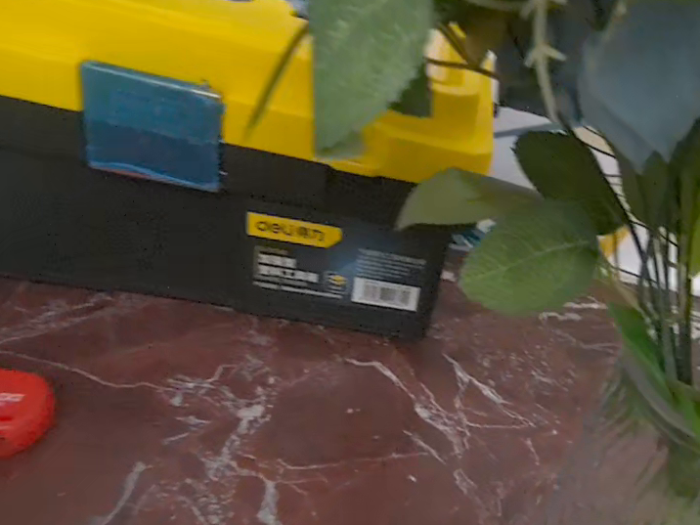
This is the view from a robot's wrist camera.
Of the spot at pixel column 402, row 506 and the spot at pixel column 415, row 44, the one nearer the lens is the spot at pixel column 415, row 44.
Between the spot at pixel column 24, row 376 and the spot at pixel column 387, row 199, the distance is 0.201 m.
Between the spot at pixel column 387, row 199 and the spot at pixel column 111, row 259, the more distant from the lens is the spot at pixel column 111, row 259.
